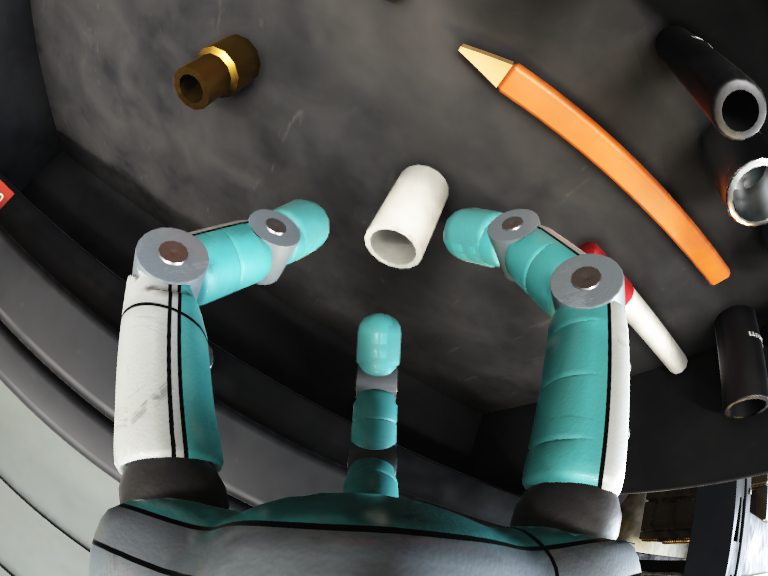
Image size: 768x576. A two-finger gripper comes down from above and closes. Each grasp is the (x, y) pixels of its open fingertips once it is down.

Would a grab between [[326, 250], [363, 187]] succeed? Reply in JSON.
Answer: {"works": false, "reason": "finger_hits_object"}

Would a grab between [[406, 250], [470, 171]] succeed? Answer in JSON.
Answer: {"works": true}

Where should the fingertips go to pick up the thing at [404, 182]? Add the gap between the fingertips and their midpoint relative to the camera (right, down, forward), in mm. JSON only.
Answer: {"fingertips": [[369, 182], [458, 227]], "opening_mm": 49, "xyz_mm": [15, -41, 175]}

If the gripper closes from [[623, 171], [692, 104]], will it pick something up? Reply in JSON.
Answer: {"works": false, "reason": "finger_hits_object"}

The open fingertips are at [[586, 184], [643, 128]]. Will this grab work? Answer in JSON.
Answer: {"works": true}

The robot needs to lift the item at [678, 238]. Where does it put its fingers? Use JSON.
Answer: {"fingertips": [[599, 194], [657, 144]]}

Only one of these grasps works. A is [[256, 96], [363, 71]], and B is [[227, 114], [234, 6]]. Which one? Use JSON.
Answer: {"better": "B", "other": "finger_hits_object"}

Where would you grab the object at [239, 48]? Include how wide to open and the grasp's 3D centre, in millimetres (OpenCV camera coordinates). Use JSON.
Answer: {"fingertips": [[206, 24], [253, 105]], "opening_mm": 52, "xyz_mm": [-77, -112, 150]}

